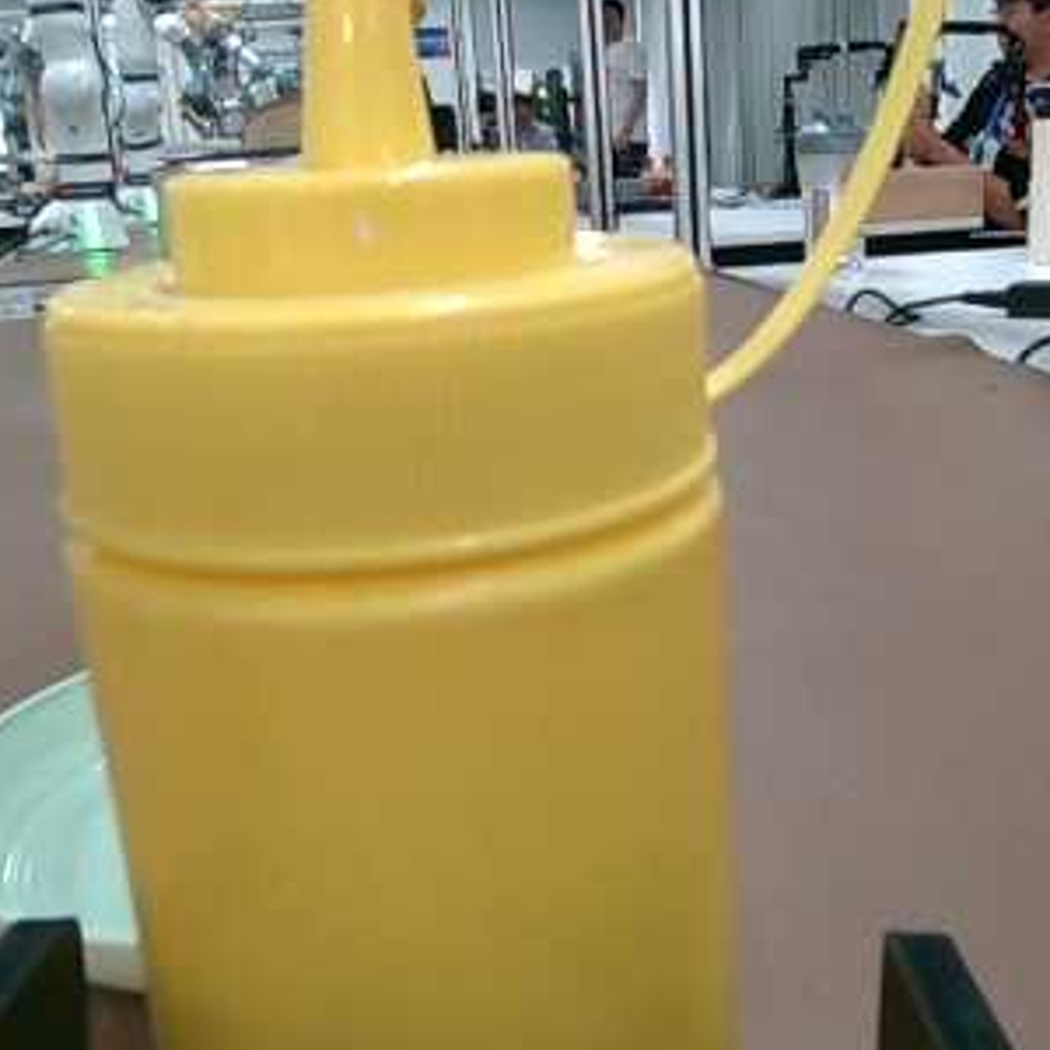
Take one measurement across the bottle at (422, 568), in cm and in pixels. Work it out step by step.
Physical span ≈ 5.5 cm
Edge pixels: (80, 599), (718, 543)
Span in pixels = √((718 - 80)² + (599 - 543)²) = 640 px
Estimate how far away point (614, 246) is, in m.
0.123
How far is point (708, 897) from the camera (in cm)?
13.0
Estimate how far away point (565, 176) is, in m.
0.116
